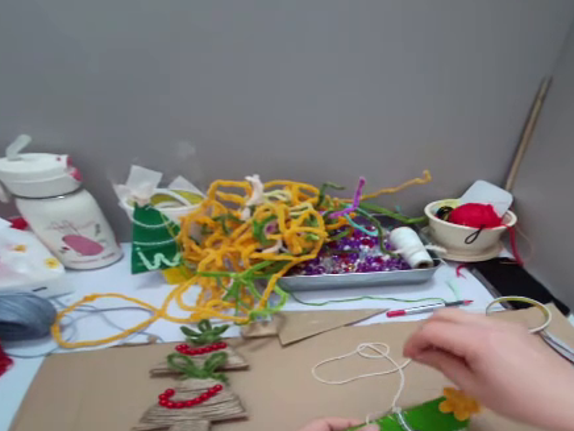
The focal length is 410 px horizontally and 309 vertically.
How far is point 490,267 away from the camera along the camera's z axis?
585 millimetres

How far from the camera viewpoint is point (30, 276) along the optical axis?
1.788 feet

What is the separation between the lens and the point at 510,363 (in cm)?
19.7

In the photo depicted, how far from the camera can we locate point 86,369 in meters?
0.425

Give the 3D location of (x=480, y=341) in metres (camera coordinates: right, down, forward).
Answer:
(0.113, 0.094, 0.212)

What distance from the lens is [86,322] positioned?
0.497 metres

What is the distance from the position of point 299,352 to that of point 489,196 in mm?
445

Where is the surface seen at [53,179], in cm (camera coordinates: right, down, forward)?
(-25.7, -4.2, 57.2)

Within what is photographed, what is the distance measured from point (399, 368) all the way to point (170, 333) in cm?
26.8

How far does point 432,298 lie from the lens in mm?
512

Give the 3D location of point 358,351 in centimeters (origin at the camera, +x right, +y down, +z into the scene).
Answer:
(7.3, 18.8, 40.8)

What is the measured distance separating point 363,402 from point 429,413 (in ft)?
0.298

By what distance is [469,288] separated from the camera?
1.753 ft

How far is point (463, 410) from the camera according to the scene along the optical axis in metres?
0.258

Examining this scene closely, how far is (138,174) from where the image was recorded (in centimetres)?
61.2
